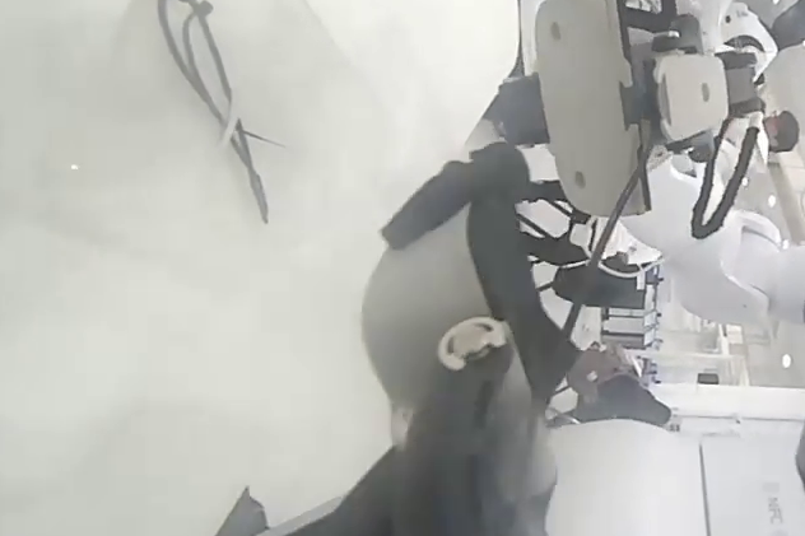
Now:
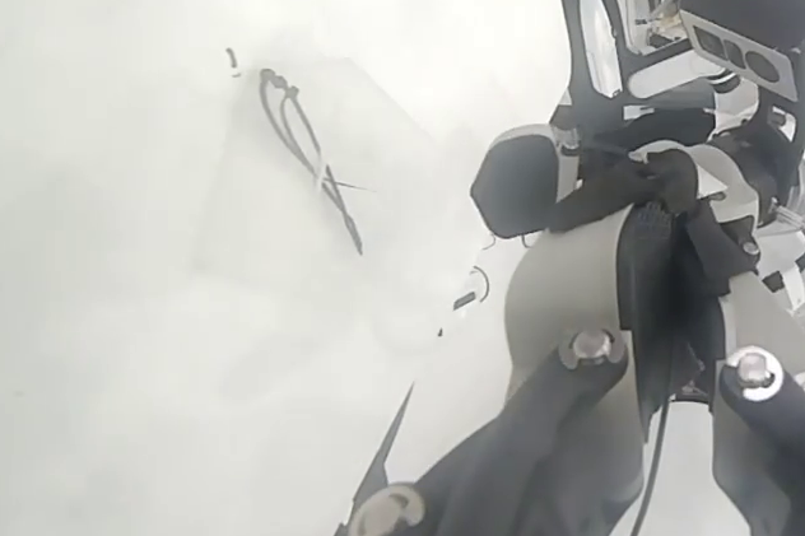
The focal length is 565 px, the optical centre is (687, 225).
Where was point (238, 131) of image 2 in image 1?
[123, 47]
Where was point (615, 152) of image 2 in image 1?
moved
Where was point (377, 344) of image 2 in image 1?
[274, 334]
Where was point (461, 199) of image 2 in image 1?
[394, 174]
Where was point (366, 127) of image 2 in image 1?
[289, 73]
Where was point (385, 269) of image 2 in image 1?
[293, 244]
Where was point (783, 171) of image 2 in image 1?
moved
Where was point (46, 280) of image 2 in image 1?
out of view
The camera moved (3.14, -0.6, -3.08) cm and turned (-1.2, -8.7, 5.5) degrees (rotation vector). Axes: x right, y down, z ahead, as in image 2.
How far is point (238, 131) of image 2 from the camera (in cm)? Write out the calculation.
Same point in image 1: (123, 47)
Lens distortion: small
With the camera's turn undone = (123, 47) rotated by (1.2, 8.7, -5.5) degrees = (258, 102)
Disparity in y = 102 - 131 = -29 px
Pixels from centre = 102 - 225 = -123 px
Depth = (focal length × move down - pixels from centre × move ahead) / disparity = (565 × (-0.6) - (-123) × (-3.08)) / (-29) = (-339 - 378.84) / (-29) = -717.84 / (-29) = 24.8 cm
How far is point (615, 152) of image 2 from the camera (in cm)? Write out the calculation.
Same point in image 1: it moved, so can't triangulate
Depth by eye ≈ 27.7 cm
